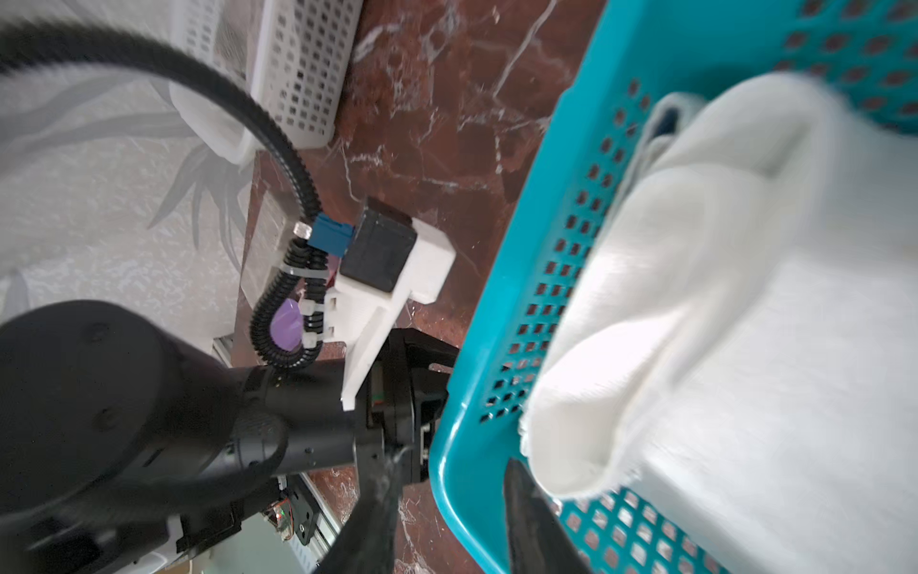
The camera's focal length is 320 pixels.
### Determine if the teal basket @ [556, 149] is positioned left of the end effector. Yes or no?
No.

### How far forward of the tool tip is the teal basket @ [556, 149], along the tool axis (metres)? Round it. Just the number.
0.08

